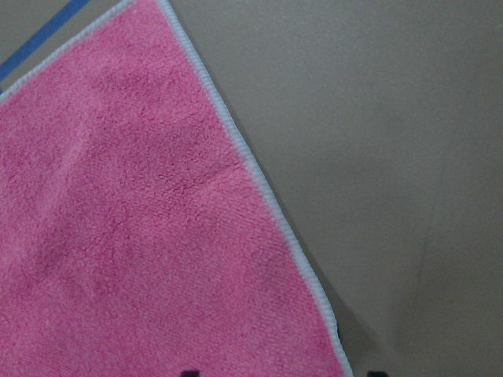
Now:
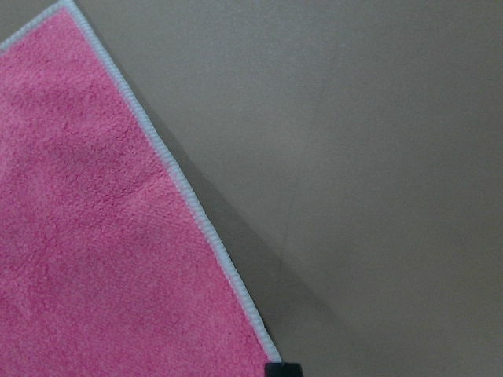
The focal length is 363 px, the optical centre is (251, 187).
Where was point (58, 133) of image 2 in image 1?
[135, 118]
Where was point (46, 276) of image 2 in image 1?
[112, 260]
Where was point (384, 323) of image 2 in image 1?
out of view
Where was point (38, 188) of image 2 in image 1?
[111, 171]
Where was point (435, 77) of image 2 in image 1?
out of view
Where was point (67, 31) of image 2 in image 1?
[151, 16]
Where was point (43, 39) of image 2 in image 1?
[127, 24]
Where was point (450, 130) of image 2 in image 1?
out of view
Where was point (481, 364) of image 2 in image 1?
out of view
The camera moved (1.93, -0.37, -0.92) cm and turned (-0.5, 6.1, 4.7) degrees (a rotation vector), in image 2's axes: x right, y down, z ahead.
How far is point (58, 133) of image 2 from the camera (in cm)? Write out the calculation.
Match in image 1: (135, 118)
Lens distortion: small
Without the rotation = (135, 118) rotated by (0.5, -6.1, -4.7) degrees = (85, 124)
Shift in x = 85 - 58 = 27 px
Pixels from centre = 85 - 251 = -166 px
Depth = (focal length * move right - pixels from centre * move ahead) / shift = (363 * 1.93 - (-166) * (-0.92)) / 27 = (700.59 - 152.72) / 27 = 547.87 / 27 = 20.3 cm
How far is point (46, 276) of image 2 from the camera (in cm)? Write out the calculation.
Match in image 1: (112, 260)
Lens distortion: small
Without the rotation = (112, 260) rotated by (0.5, -6.1, -4.7) degrees = (73, 273)
Shift in x = 73 - 46 = 27 px
Pixels from centre = 73 - 251 = -178 px
Depth = (focal length * move right - pixels from centre * move ahead) / shift = (363 * 1.93 - (-178) * (-0.92)) / 27 = (700.59 - 163.76) / 27 = 536.83 / 27 = 19.9 cm
